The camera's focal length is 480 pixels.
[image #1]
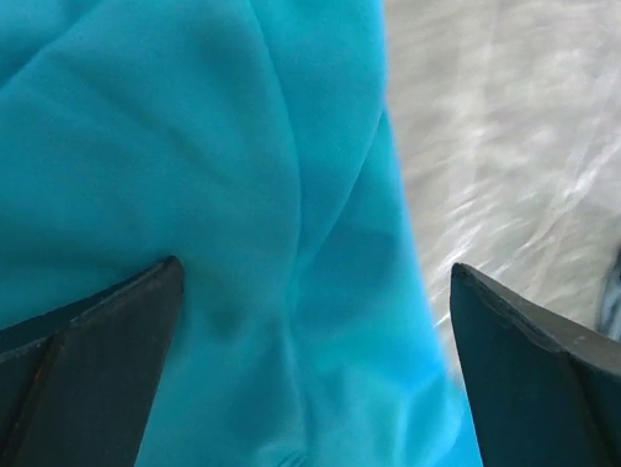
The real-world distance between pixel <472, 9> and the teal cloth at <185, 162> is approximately 14.4 cm.
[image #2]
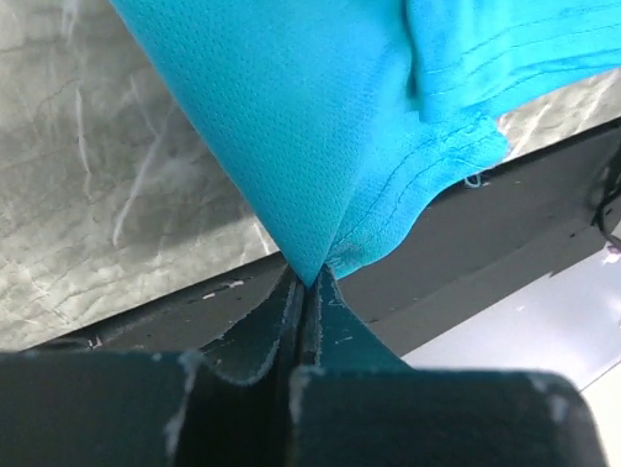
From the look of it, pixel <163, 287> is 16.9 cm from the camera.
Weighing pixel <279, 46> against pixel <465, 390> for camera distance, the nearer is pixel <465, 390>.
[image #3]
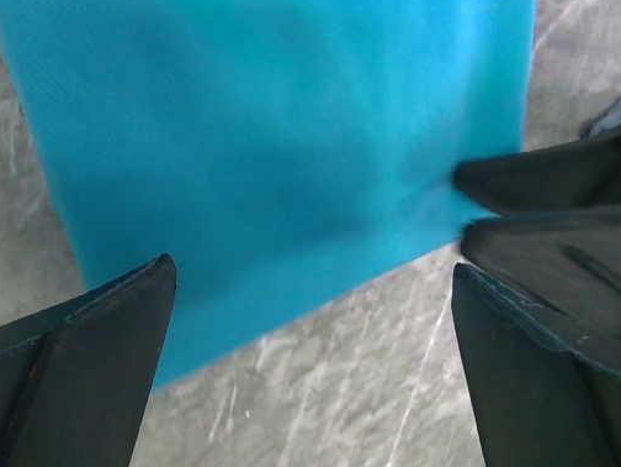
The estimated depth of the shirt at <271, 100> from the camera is 18.4 cm.
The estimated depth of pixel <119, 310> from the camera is 11.4 cm.
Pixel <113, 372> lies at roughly 11.2 cm from the camera.
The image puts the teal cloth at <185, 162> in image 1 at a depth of 13.9 cm.
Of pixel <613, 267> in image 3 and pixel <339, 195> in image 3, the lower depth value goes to pixel <613, 267> in image 3.
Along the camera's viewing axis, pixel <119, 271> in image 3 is 17.5 cm out.
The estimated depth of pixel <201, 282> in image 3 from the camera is 19.1 cm.
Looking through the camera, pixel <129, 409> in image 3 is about 12.1 cm away.
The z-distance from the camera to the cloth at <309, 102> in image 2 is 12.8 cm.
